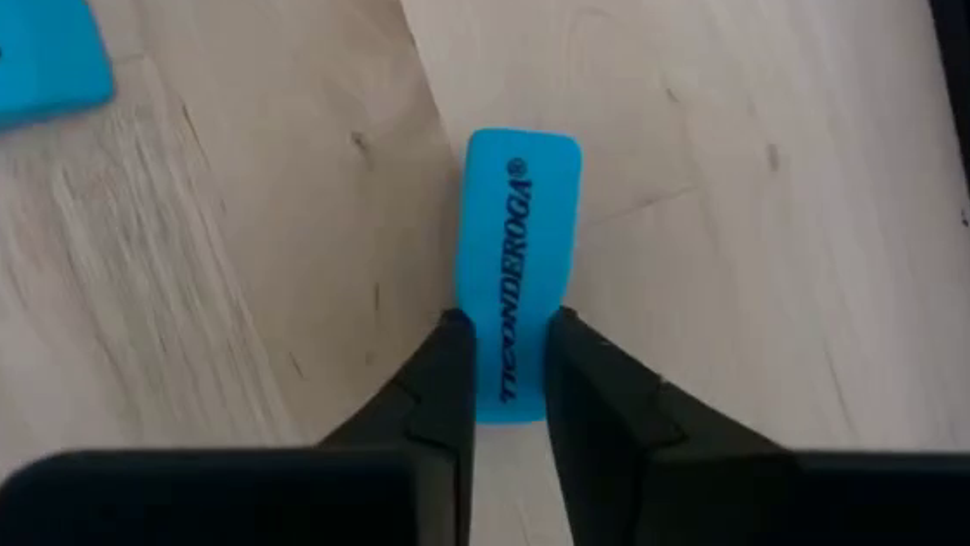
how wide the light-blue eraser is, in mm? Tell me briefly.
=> 19 millimetres or so.
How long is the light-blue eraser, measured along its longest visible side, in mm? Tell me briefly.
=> Best guess, 51 millimetres.
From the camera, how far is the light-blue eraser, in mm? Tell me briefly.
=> 97 millimetres.
